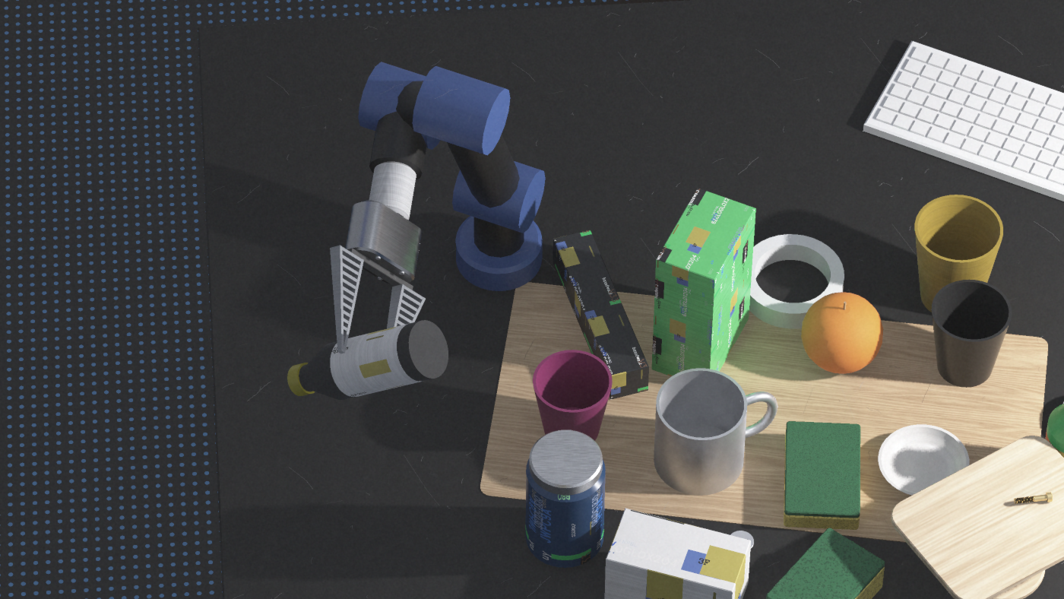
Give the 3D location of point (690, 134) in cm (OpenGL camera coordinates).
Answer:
(16.4, 17.0, -470.7)

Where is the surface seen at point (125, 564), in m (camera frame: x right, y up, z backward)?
(-0.477, -0.311, -5.349)

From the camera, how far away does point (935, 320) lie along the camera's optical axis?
443.9 cm

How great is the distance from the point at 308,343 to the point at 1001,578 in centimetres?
74.8

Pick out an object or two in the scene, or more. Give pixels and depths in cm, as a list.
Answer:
- bolt [1034, 499]: 430.6 cm

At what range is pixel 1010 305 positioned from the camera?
4.452m

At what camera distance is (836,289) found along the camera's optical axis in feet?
14.908

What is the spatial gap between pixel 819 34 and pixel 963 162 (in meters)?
0.231

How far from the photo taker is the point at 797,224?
15.192 ft

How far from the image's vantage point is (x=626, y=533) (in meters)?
4.296

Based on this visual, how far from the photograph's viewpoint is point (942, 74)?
473.8cm

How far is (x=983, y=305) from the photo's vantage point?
448.6cm

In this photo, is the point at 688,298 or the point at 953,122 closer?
the point at 688,298

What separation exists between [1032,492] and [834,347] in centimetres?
26.3

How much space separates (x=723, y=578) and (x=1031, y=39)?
2.721 ft

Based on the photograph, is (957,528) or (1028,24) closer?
(957,528)

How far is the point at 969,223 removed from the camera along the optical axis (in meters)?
4.538
